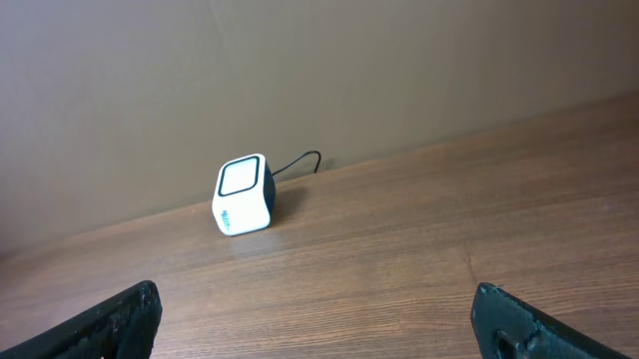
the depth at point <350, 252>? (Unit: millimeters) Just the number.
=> 399
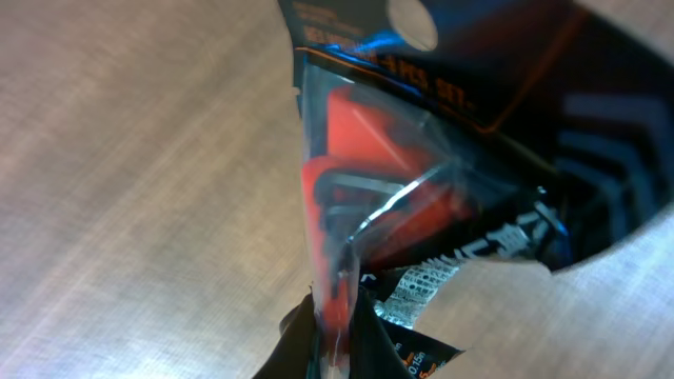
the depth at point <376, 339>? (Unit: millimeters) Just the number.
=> 67
